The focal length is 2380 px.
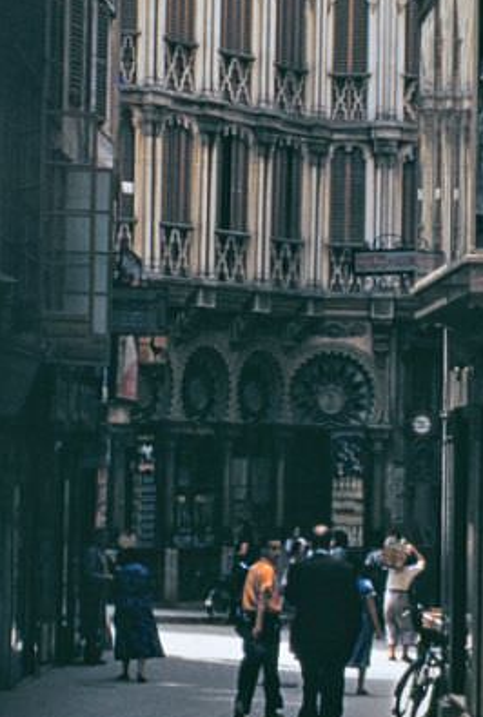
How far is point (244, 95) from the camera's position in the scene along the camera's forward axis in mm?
47361

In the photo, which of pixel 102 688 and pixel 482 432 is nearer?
pixel 482 432

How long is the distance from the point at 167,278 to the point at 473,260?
2936 centimetres

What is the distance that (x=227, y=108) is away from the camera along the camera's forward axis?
46.7 meters

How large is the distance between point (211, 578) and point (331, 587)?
90.4 feet

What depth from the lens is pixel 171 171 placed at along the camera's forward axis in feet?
150

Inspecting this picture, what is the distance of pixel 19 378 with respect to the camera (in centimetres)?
1820

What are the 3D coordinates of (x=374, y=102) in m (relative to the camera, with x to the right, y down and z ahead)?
(2.75, -5.27, 49.22)

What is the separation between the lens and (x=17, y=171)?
1414 cm

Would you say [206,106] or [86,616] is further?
[206,106]

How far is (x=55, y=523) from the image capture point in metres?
27.7

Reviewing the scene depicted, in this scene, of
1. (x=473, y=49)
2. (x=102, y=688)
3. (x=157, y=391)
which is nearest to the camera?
(x=473, y=49)

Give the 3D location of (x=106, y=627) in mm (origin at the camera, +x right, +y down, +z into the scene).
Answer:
(-1633, 3243, 28671)

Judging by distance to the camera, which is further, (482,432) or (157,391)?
(157,391)

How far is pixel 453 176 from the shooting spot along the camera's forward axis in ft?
59.4

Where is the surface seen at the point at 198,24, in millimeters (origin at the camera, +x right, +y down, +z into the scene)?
(-830, -6489, 46450)

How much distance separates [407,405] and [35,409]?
2330 cm

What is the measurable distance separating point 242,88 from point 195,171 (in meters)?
2.31

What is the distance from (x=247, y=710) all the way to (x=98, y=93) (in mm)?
13691

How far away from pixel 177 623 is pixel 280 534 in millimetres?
2934

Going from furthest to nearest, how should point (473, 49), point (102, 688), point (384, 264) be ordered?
point (384, 264), point (102, 688), point (473, 49)

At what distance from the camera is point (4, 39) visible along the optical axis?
864 centimetres

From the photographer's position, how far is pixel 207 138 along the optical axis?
152 ft
